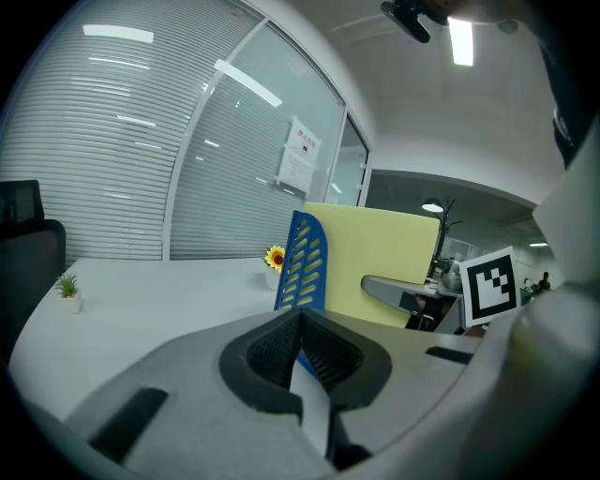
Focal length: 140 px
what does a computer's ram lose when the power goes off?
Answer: the data stored in it
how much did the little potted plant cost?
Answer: the photo can't tell me what the plant cost.
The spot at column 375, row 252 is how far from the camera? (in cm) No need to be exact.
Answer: Roughly 19 cm from the viewpoint.
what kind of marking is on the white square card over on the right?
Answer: a black and white blocky marker pattern
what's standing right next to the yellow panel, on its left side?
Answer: a blue piece with slanted slots
